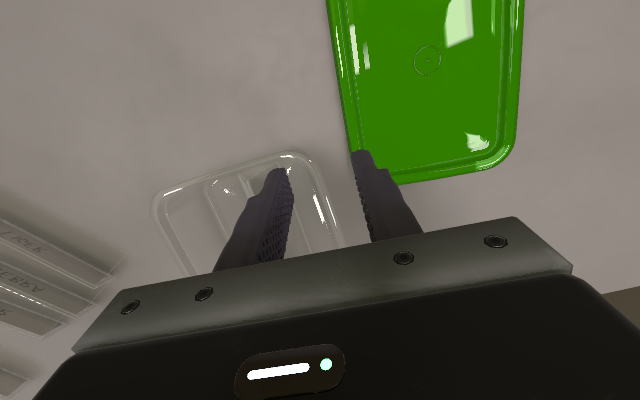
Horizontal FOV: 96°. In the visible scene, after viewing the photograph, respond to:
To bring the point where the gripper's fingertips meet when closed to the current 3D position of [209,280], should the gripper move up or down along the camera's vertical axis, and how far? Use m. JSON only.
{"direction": "down", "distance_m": 0.037}

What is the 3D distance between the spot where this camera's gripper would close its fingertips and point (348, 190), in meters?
0.127

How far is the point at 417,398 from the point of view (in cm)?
4.1

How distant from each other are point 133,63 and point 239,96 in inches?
3.97

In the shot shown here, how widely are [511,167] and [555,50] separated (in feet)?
0.352

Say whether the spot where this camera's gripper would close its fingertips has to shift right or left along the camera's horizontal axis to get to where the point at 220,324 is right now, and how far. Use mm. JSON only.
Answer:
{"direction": "left", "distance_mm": 23}

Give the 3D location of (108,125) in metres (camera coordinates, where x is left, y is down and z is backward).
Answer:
(0.213, -0.075, -0.290)

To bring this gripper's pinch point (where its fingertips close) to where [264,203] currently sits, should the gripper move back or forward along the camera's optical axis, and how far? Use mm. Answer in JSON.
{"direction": "back", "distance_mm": 46}

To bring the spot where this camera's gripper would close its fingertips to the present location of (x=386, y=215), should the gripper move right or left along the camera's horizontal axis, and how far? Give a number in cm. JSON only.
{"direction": "right", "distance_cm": 2.3}

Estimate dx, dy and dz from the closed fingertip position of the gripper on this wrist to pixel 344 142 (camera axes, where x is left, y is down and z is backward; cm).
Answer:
(-2.4, -4.3, -10.5)

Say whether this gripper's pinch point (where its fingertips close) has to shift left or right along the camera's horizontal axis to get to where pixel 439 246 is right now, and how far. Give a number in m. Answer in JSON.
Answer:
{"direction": "right", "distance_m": 0.027}

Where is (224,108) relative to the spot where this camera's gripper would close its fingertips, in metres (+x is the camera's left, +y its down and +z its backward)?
(0.094, -0.074, -0.096)

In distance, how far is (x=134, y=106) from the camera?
283mm

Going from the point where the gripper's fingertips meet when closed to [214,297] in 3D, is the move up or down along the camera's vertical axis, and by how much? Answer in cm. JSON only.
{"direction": "down", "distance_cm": 3.9}

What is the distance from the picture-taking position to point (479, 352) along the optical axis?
4.4cm

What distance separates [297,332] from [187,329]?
0.027m

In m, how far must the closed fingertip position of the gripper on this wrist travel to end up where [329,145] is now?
0.114

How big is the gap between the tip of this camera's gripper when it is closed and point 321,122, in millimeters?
116

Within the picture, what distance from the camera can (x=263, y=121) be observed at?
0.284 metres

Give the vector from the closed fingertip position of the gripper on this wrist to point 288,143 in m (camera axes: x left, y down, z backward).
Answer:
(0.033, -0.042, -0.107)
